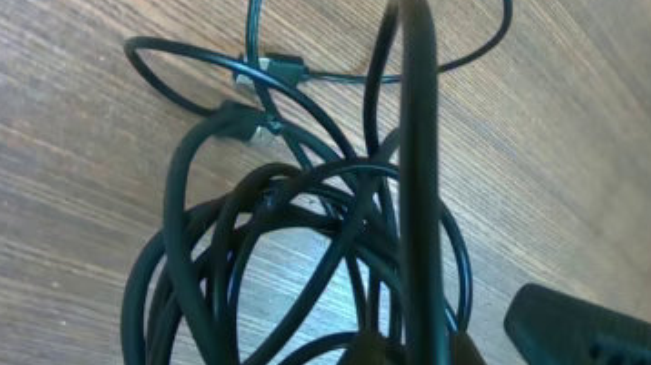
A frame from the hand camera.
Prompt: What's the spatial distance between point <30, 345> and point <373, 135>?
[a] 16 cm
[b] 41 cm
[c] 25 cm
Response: [a] 16 cm

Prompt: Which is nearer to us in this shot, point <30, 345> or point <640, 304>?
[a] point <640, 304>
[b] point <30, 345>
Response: [b] point <30, 345>

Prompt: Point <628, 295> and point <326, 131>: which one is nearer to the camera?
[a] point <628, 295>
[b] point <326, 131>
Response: [b] point <326, 131>

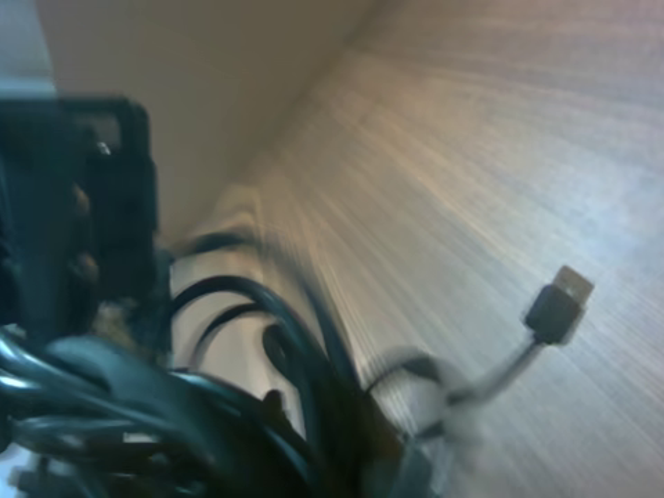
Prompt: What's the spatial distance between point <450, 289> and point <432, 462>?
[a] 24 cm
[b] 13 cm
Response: [b] 13 cm

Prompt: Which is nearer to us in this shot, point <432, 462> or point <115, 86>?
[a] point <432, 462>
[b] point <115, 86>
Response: [a] point <432, 462>

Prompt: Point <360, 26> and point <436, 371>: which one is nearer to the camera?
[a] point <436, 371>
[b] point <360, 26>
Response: [a] point <436, 371>

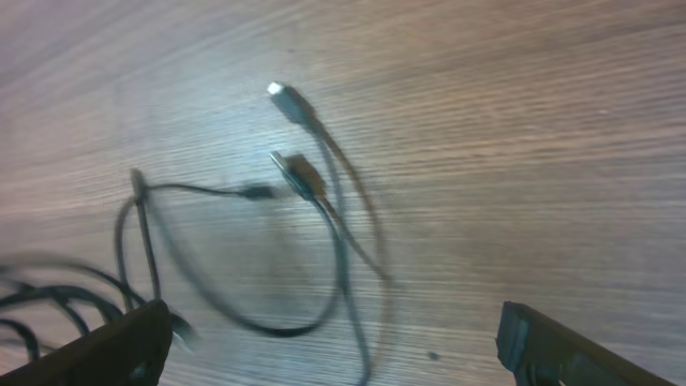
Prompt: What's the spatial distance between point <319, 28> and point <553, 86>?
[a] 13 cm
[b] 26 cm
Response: [a] 13 cm

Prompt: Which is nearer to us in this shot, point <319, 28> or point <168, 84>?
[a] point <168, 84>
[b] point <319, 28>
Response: [b] point <319, 28>

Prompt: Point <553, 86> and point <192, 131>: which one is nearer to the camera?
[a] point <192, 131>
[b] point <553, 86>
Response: [b] point <553, 86>

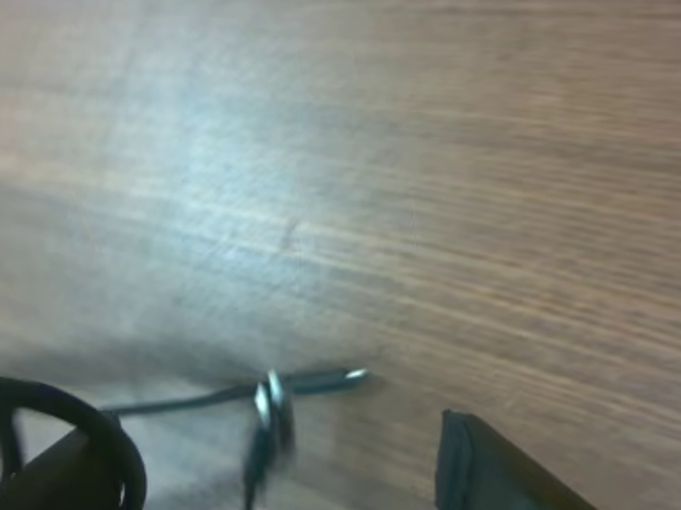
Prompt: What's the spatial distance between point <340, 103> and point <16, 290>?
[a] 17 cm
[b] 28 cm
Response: [a] 17 cm

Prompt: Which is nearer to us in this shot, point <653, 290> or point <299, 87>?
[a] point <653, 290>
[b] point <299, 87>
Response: [a] point <653, 290>

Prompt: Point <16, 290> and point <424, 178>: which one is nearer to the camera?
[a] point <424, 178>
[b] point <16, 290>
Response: [a] point <424, 178>

